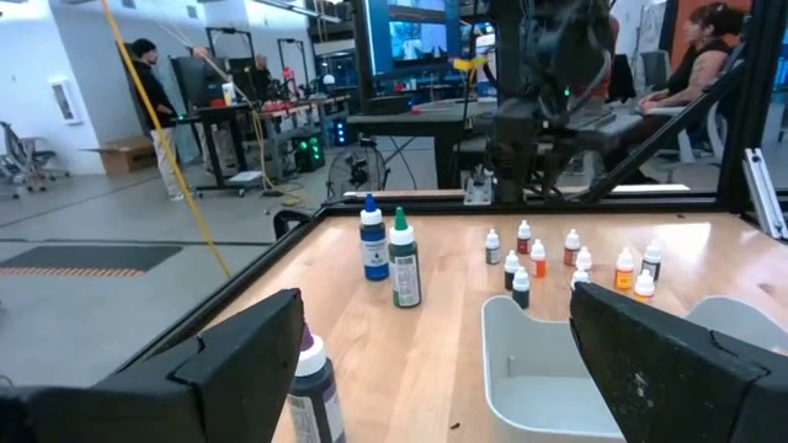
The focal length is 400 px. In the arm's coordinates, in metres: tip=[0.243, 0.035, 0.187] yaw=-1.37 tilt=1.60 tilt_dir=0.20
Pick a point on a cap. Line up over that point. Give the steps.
Cap: at (644, 283)
Spot straight below the gripper: below the image
Gap right in the image ~ 0.223 m
Gap up in the image ~ 0.258 m
Image right, in the arm's axes = (cos(yaw), sin(yaw)) = (cos(-1.37), sin(-1.37)) = (0.199, -0.980)
Image up, in the arm's axes = (-sin(yaw), cos(yaw)) = (0.980, 0.199)
Move = gap right * image right + gap up * image up = 0.223 * (0.199, -0.980) + 0.258 * (0.980, 0.199) = (0.297, -0.167) m
New position = tip + move = (0.243, 0.035) + (0.297, -0.167) = (0.540, -0.132) m
Length of the move = sqrt(0.297**2 + (-0.167)**2) = 0.341 m
Lined up before moving (within 0.02 m)? 0.341 >= 0.02, so no
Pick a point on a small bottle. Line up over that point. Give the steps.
Small bottle: at (373, 227)
Spot straight below the gripper: below the image
Gap right in the image ~ -0.049 m
Gap up in the image ~ 0.374 m
Image right, in the arm's axes = (cos(yaw), sin(yaw)) = (cos(-1.37), sin(-1.37)) = (0.199, -0.980)
Image up, in the arm's axes = (-sin(yaw), cos(yaw)) = (0.980, 0.199)
Move = gap right * image right + gap up * image up = -0.049 * (0.199, -0.980) + 0.374 * (0.980, 0.199) = (0.357, 0.122) m
New position = tip + move = (0.243, 0.035) + (0.357, 0.122) = (0.600, 0.157) m
Length of the move = sqrt(0.357**2 + 0.122**2) = 0.377 m
Lined up before moving (within 0.02 m)? 0.377 >= 0.02, so no
